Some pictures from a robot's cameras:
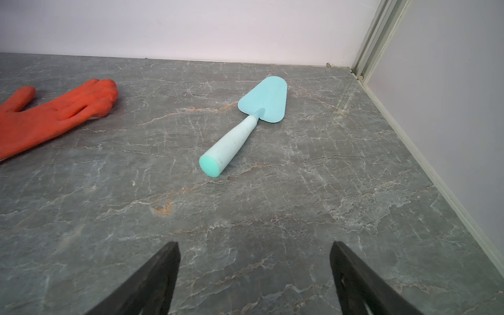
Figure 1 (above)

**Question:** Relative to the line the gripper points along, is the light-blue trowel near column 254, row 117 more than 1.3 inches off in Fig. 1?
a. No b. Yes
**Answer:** a.

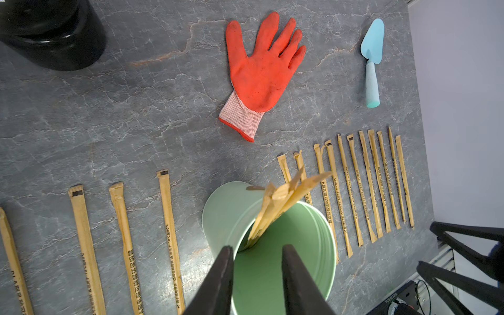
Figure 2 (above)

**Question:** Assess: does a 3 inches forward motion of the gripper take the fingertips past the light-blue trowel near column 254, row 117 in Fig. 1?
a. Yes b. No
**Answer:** b.

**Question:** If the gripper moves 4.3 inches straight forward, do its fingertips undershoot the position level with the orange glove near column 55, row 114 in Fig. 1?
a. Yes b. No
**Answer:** a.

